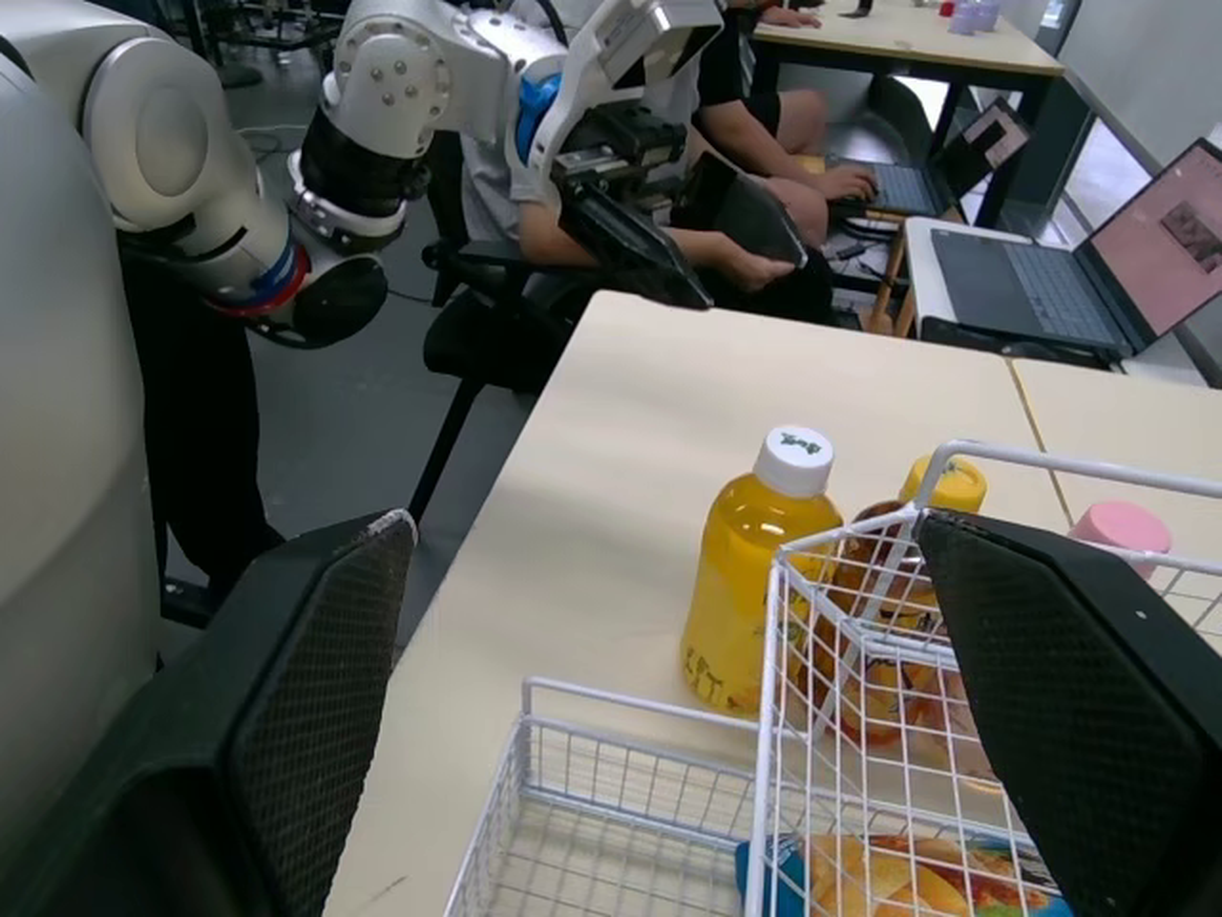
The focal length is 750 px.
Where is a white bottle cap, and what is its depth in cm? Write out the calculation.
Location: (795, 453)
Edges: (760, 449), (829, 472)
Apparent span = √((829 − 760)² + (472 − 449)²) = 73 px
Physical span ≈ 2.9 cm
Distance from the camera = focal length × physical span ÷ apparent span = 750 × 2.9 ÷ 73 = 29.8 cm
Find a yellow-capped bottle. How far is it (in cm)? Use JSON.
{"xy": [778, 505], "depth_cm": 30.9}
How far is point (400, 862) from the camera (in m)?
0.31
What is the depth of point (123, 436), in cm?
28.8
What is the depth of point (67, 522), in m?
0.26
